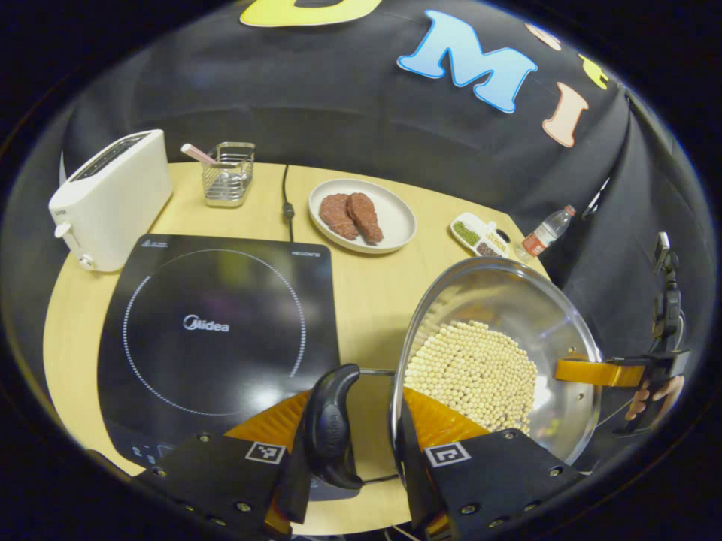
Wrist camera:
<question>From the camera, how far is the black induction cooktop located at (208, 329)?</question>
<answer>Approximately 20.9 centimeters</answer>
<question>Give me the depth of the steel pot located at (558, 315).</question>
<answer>Approximately 20.0 centimeters</answer>
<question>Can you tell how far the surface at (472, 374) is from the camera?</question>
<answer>Approximately 18.5 centimeters</answer>
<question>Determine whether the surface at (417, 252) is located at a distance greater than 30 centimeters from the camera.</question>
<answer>Yep</answer>
